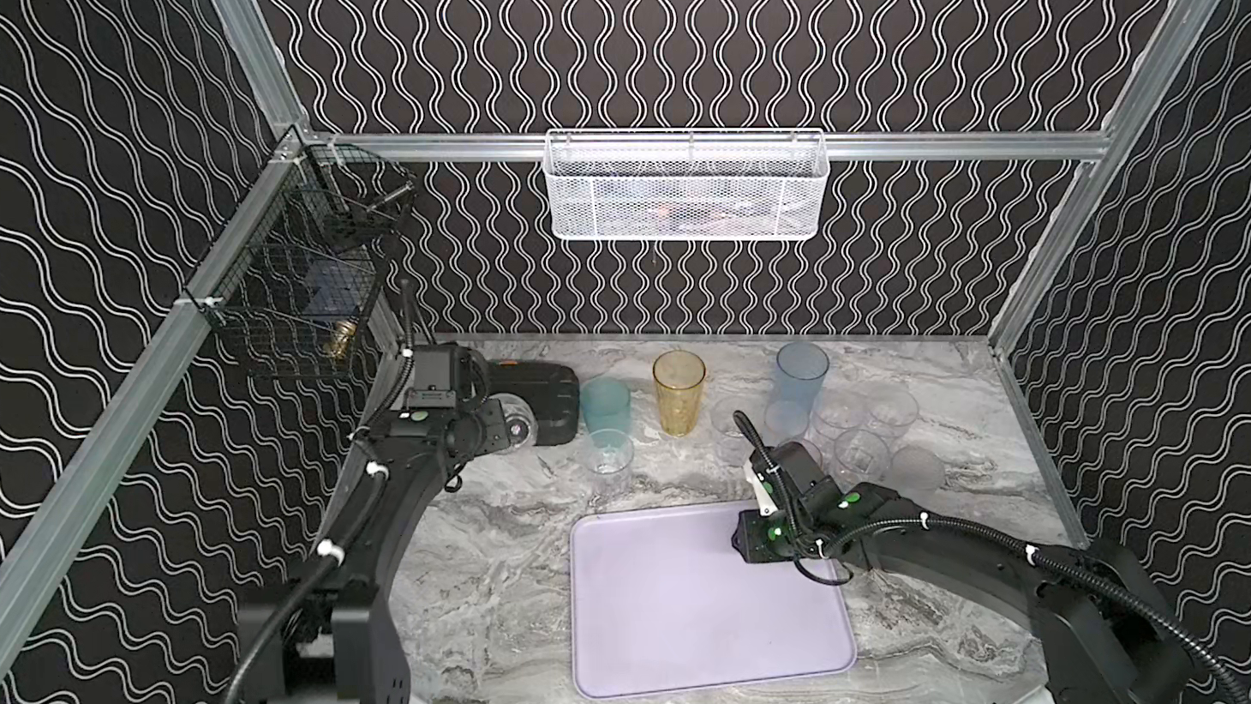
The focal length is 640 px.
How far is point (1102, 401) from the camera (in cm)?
97.1
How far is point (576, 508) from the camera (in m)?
1.00
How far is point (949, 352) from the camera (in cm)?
121.3
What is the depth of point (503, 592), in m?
0.91
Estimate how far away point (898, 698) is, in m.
0.83
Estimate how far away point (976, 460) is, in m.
1.05
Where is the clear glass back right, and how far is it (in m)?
(892, 407), 1.070 m
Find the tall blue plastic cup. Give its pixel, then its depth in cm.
(801, 367), 99.4 cm
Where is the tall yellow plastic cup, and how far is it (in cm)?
(679, 386), 97.5 cm
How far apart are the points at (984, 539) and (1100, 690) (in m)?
0.13
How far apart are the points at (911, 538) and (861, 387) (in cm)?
62.0
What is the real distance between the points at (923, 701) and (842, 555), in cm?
33.5
